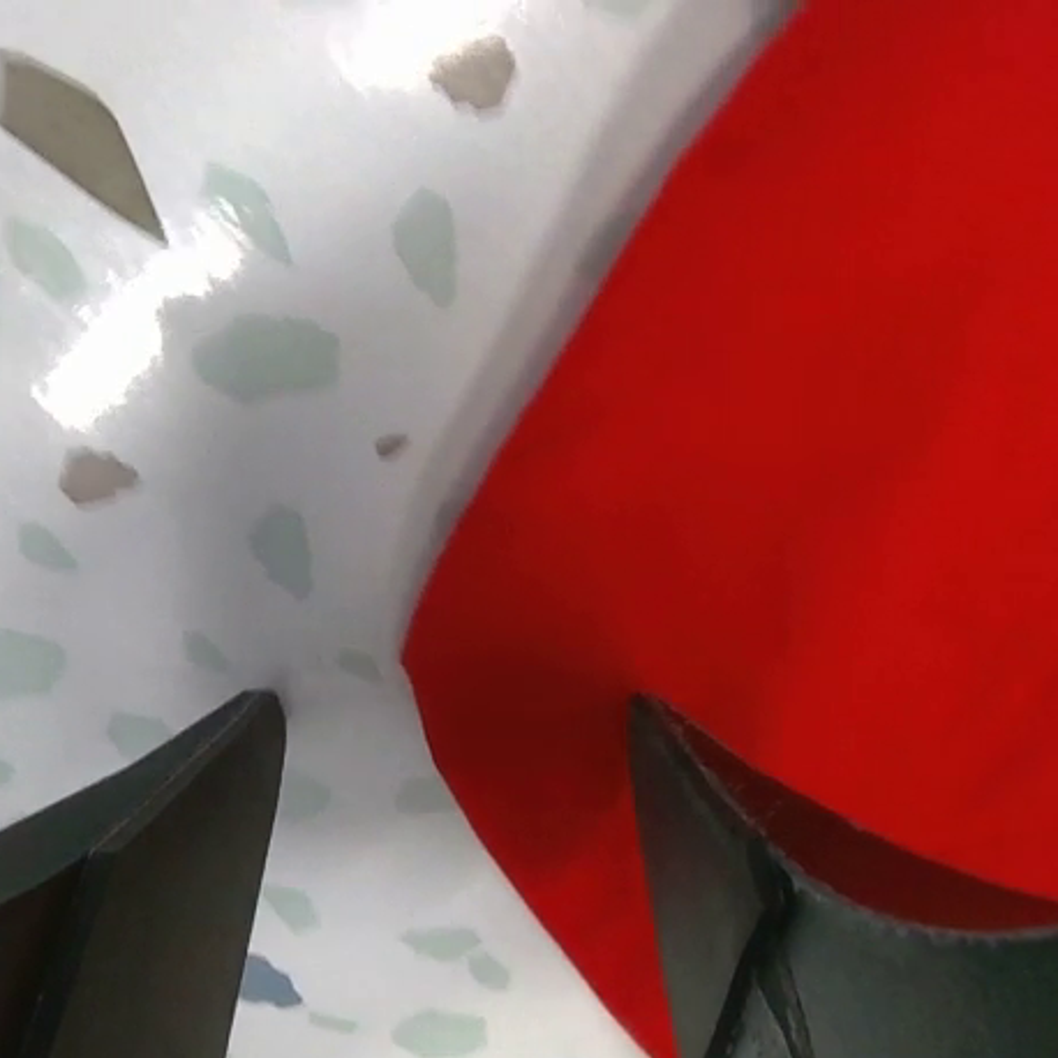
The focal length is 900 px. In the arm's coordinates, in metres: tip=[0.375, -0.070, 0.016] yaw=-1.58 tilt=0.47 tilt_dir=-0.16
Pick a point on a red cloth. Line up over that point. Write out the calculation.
Red cloth: pixel (860, 483)
Spot straight below the gripper: (451, 696)
Gap right in the picture: about 0.066 m
Gap up in the picture: about 0.037 m
Picture right, in the arm's axes = (cos(yaw), sin(yaw)) = (cos(-1.58), sin(-1.58)) = (-0.009, -1.000)
Picture up, in the arm's axes = (-sin(yaw), cos(yaw)) = (1.000, -0.009)
Move = gap right * picture right + gap up * picture up = 0.066 * (-0.009, -1.000) + 0.037 * (1.000, -0.009) = (0.036, -0.066) m
New position = tip + move = (0.375, -0.070) + (0.036, -0.066) = (0.411, -0.136) m
Distance to move = sqrt(0.036^2 + (-0.066)^2) = 0.075 m
Lined up before moving (within 0.02 m)? 0.075 >= 0.02, so no
